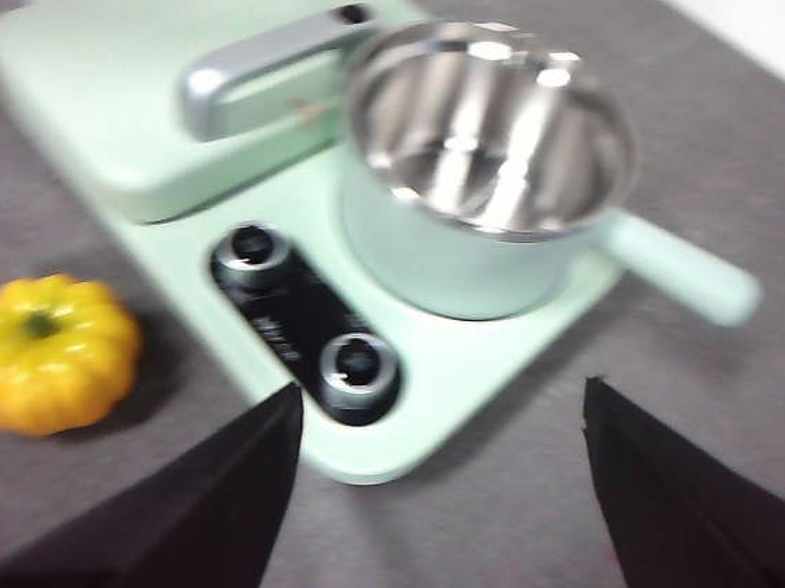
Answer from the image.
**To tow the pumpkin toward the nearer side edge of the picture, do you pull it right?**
no

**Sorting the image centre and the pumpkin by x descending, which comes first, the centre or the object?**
the centre

